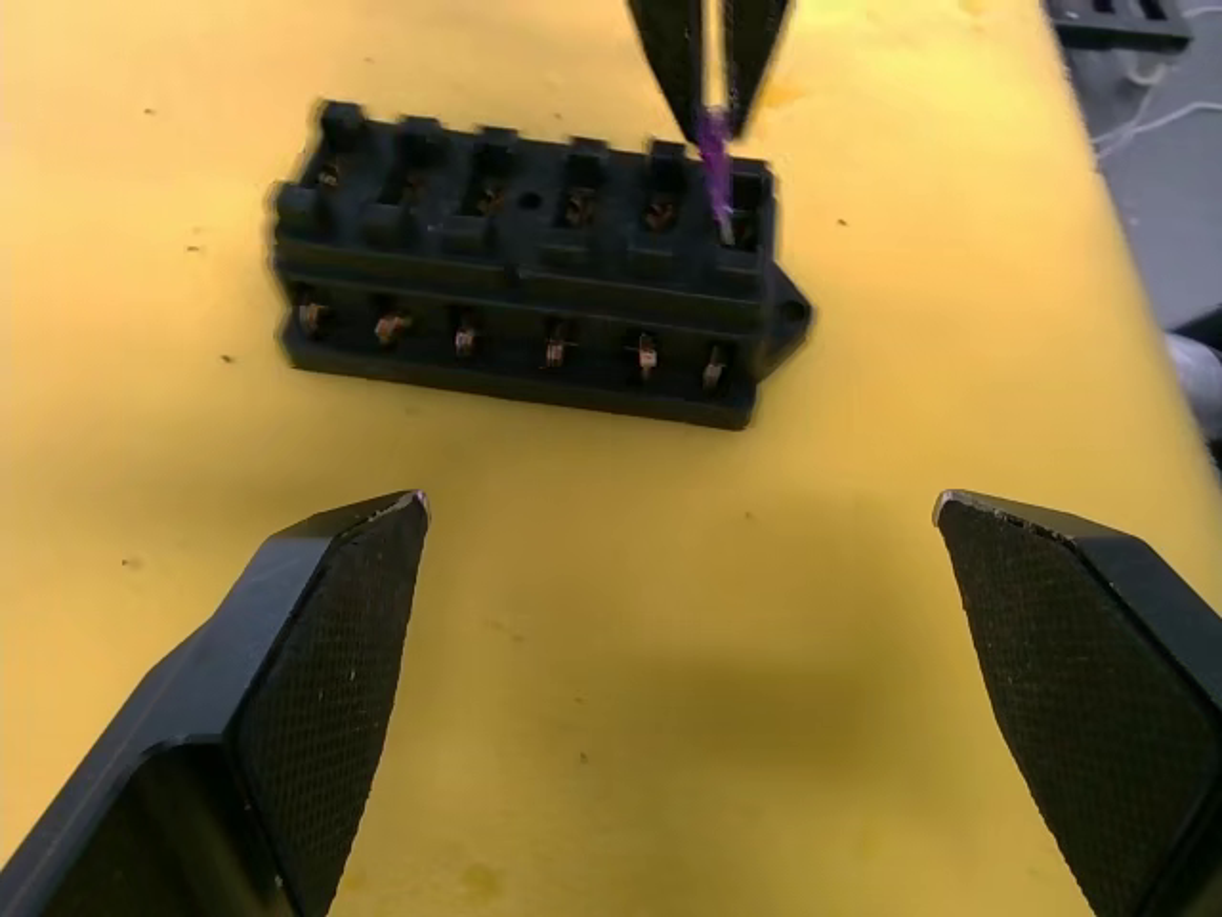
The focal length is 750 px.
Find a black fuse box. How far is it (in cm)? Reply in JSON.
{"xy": [489, 262], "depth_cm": 12.4}
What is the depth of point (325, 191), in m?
0.128
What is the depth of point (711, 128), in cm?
12.1
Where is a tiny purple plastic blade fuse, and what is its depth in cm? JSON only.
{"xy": [711, 128], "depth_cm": 12.1}
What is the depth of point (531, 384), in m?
0.135
